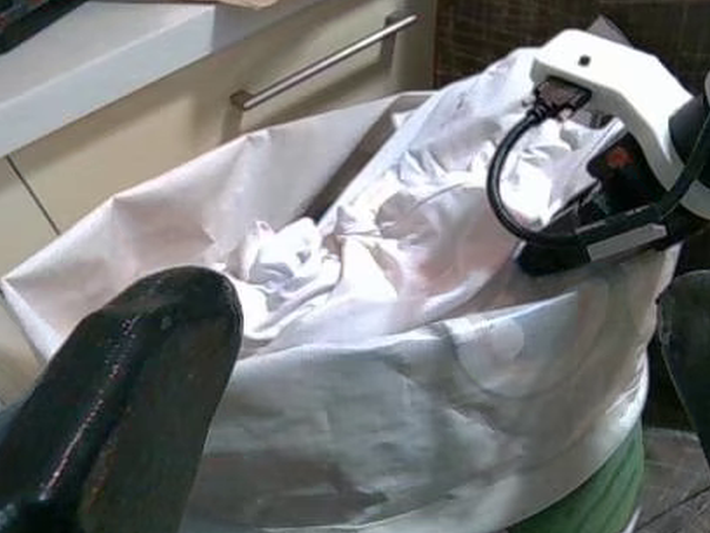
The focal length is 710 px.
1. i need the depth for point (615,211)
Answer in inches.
12.6 inches.
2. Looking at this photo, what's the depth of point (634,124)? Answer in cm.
29.6 centimeters.
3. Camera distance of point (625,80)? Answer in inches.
11.8 inches.
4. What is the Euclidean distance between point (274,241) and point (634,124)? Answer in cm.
21.9 centimeters.
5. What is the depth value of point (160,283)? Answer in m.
0.088 meters.
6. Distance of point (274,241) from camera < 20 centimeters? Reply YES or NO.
NO.
